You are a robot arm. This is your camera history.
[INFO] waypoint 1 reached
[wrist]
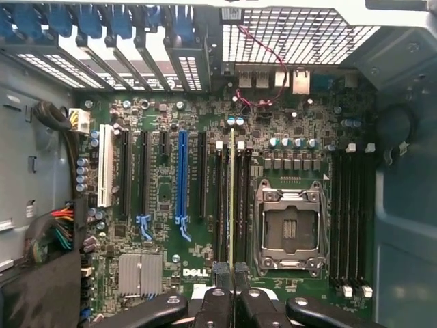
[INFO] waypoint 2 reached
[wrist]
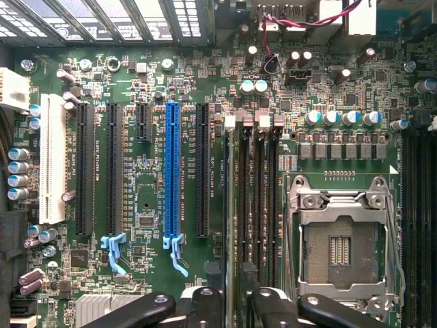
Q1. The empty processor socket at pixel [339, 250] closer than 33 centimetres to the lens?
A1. Yes.

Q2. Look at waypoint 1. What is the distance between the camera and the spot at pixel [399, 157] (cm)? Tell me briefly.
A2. Roughly 25.3 centimetres from the viewpoint.

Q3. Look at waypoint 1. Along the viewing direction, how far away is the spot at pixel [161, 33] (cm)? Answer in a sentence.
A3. That's 18.4 centimetres.

